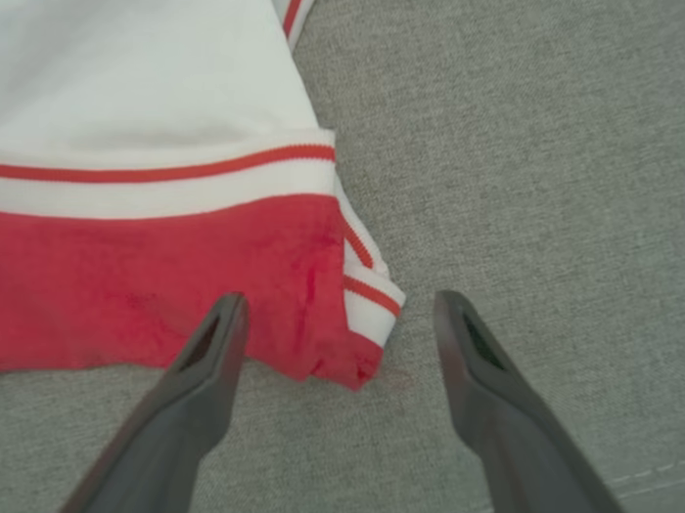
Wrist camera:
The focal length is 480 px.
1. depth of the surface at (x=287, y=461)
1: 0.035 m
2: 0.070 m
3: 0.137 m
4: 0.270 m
3
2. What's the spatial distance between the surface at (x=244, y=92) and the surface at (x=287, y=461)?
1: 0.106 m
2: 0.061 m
1
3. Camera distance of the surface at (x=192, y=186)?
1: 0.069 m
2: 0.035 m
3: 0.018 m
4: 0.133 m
4
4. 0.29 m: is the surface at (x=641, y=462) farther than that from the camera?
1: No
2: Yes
1
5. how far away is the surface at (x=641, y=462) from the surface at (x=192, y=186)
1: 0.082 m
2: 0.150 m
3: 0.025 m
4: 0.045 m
2
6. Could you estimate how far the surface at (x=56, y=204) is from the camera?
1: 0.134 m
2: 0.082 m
1
